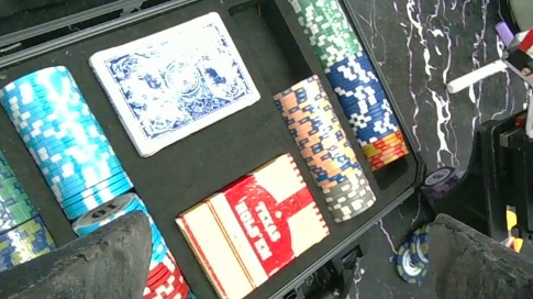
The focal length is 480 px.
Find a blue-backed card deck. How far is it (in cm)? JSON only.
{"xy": [173, 75], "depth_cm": 29.7}
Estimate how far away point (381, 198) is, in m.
0.381
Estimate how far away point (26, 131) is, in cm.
25.1
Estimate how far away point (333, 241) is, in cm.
35.1
